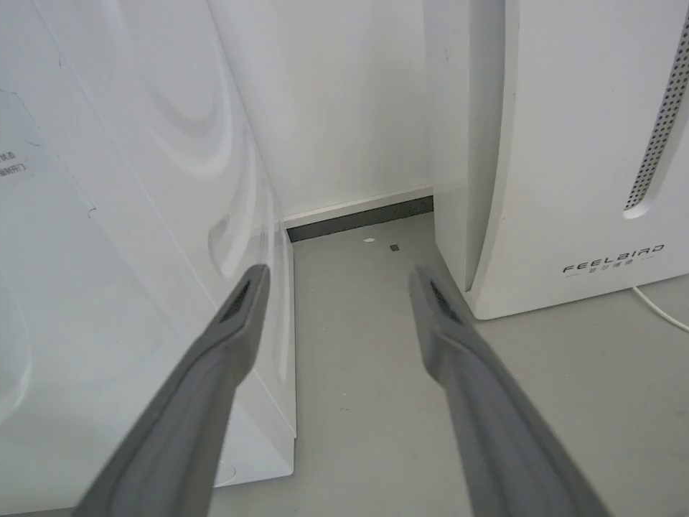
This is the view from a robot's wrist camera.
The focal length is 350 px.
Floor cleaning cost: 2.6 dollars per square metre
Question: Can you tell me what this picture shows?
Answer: Two grey gripper fingers point toward a gap on a grey floor between a large glossy white object on the left and a white branded appliance on the right, with a white surface behind.

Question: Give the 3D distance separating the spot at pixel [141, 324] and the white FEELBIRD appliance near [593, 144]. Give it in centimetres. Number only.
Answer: 45.0

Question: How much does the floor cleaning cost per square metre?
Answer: The floor cleaning costs 2.6 dollars per square metre.

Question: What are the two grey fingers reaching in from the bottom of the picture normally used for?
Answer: Gripping and picking up objects

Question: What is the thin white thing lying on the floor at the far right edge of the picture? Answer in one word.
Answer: Cable

